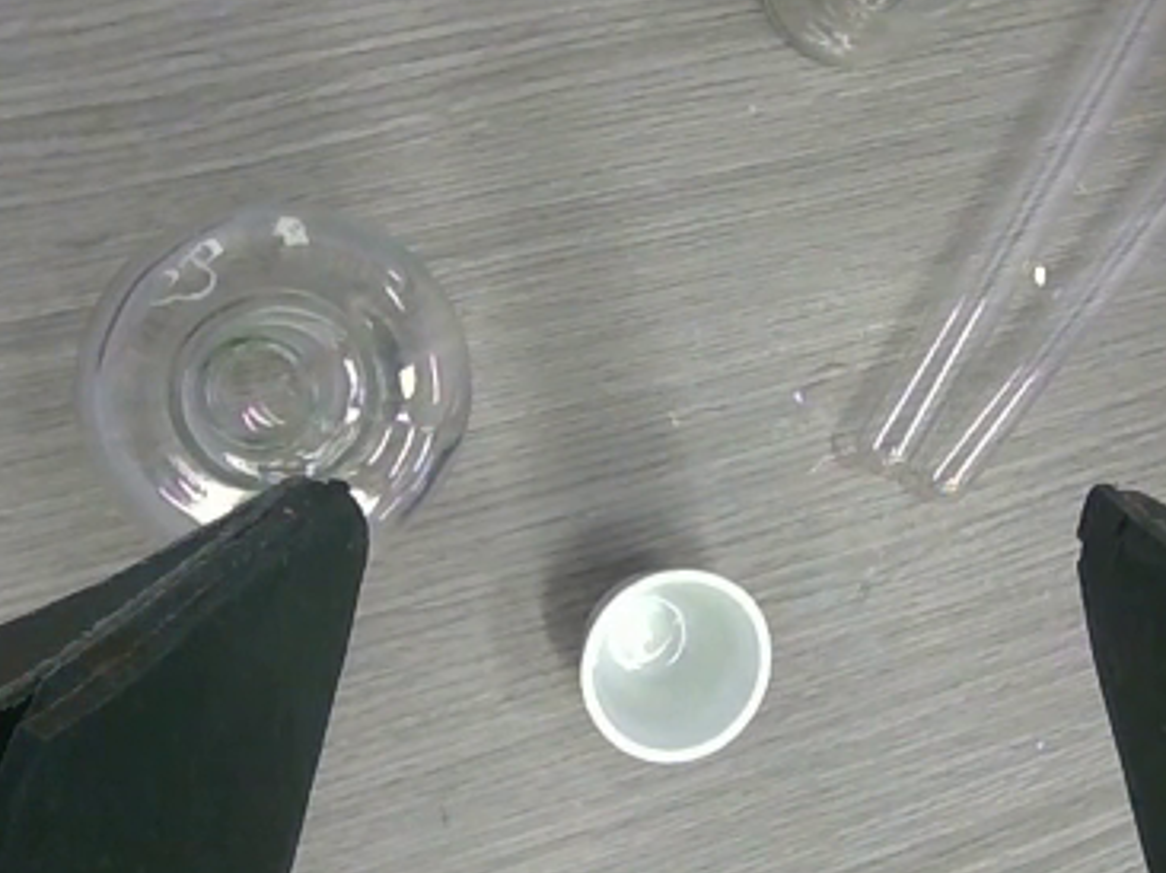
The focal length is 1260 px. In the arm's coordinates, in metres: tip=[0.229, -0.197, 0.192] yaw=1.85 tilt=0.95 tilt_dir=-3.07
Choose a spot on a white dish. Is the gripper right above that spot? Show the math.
White dish: pixel (676, 667)
Going straight down, the gripper lands at: (530, 463)
Offset right in the image ≈ 0.033 m
Offset up in the image ≈ -0.049 m
Image right, in the arm's axes = (cos(yaw), sin(yaw)) = (cos(1.85), sin(1.85)) = (-0.276, 0.961)
Image up, in the arm's axes = (-sin(yaw), cos(yaw)) = (-0.961, -0.276)
Move = offset right · image right + offset up · image up = 0.033 · (-0.276, 0.961) + (-0.049) · (-0.961, -0.276) = (0.038, 0.045) m
New position = tip + move = (0.229, -0.197) + (0.038, 0.045) = (0.267, -0.152) m
Distance to move = √(0.038² + 0.045²) = 0.059 m
Lined up (within 0.02 m)? 0.059 ≥ 0.02, so no
